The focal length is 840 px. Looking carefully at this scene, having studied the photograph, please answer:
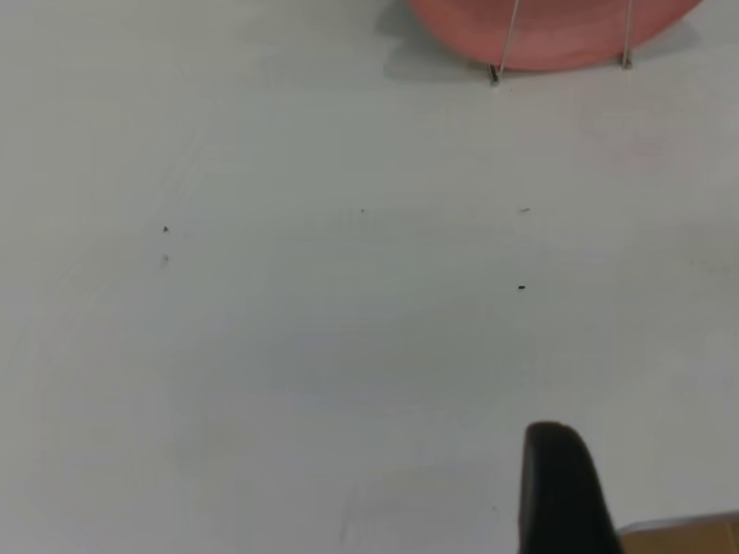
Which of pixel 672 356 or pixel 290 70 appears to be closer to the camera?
pixel 672 356

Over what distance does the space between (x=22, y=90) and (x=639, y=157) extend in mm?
394

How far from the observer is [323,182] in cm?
51.0

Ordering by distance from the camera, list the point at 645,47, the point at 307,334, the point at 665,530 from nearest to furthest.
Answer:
the point at 665,530
the point at 307,334
the point at 645,47

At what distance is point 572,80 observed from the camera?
0.53 metres

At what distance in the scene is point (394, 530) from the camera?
0.41 meters

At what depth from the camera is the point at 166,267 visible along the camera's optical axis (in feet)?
1.61

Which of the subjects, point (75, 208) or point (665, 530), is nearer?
point (665, 530)

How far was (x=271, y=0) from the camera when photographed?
0.58m

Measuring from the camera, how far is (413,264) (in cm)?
48.0

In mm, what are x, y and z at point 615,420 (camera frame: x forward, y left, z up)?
(430, -127, -74)

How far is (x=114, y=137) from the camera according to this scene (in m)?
0.54

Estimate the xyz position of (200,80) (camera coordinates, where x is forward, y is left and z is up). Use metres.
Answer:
(0.552, 0.109, 0.128)

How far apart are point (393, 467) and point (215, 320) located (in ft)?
0.43

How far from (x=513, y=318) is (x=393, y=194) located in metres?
0.11

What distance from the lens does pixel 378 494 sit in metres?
0.42

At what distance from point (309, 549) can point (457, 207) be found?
210 mm

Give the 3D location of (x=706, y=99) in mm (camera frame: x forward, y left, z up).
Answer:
(516, -207, 109)

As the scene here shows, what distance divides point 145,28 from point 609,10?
0.30 meters

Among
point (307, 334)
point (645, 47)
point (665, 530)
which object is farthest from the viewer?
point (645, 47)

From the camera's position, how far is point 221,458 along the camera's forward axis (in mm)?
437

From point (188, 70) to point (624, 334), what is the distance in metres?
0.32

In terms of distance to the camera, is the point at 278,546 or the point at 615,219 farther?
the point at 615,219
